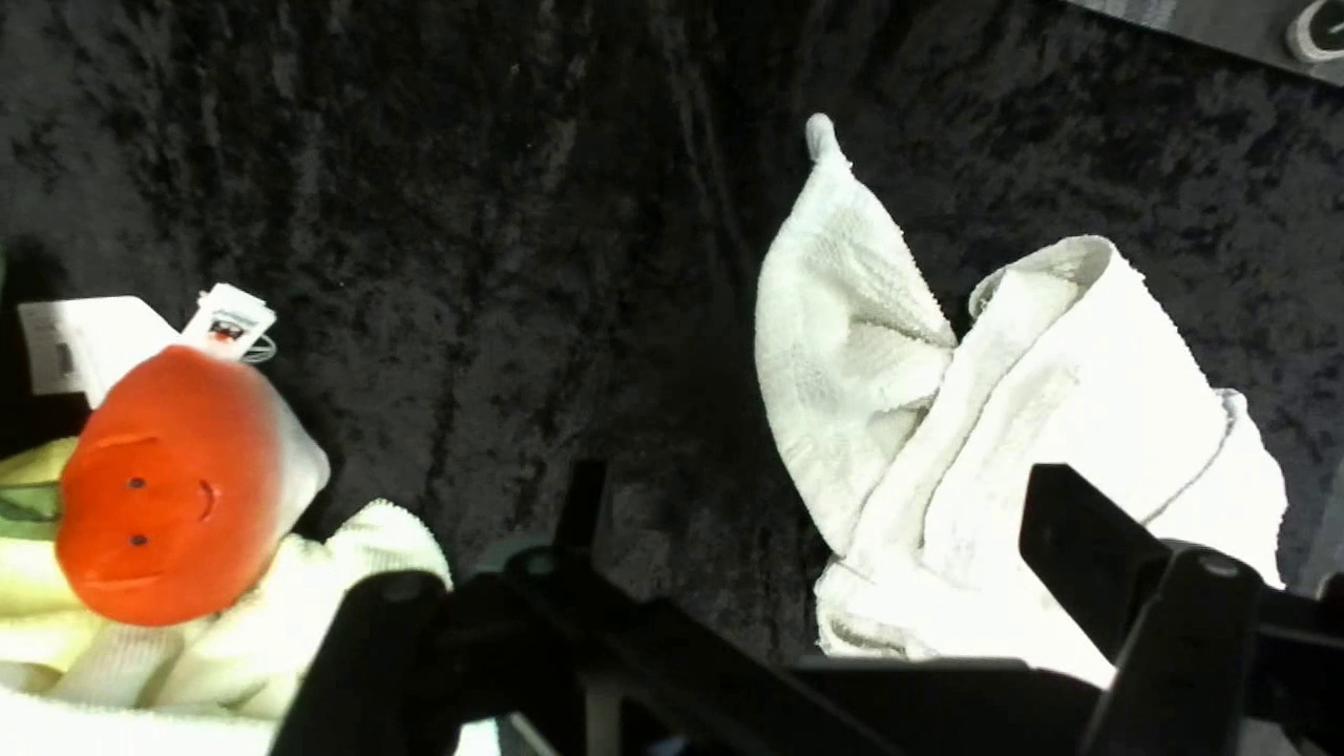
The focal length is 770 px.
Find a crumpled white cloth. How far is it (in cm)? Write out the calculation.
Location: (1082, 420)
Edges: (758, 377), (1259, 432)
Size in pixels = sqrt((1259 - 758)^2 + (432 - 377)^2) = 504 px
Physical size: about 17.8 cm
Distance = focal length * physical size / size in pixels = 770 * 17.8 / 504 = 27.2 cm
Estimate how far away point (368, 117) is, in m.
0.276
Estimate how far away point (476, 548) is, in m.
0.308
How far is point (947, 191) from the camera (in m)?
0.301
